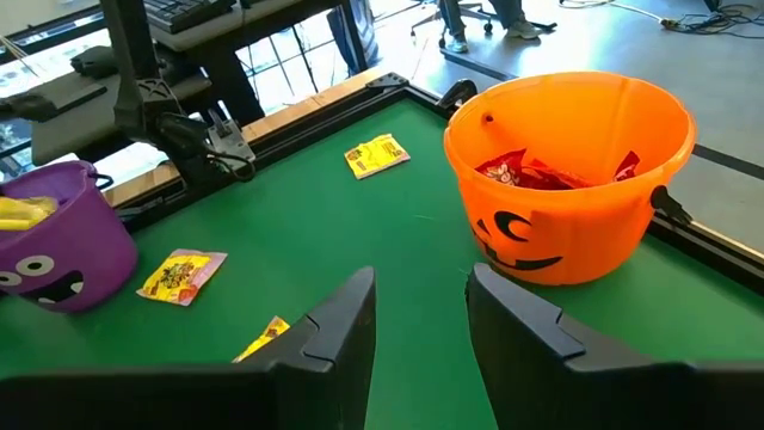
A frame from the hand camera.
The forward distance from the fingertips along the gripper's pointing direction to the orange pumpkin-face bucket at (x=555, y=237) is 0.165 m.
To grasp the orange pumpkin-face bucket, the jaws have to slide right.
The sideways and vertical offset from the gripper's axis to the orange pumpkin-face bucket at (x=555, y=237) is 0.112 m to the right and 0.059 m down.
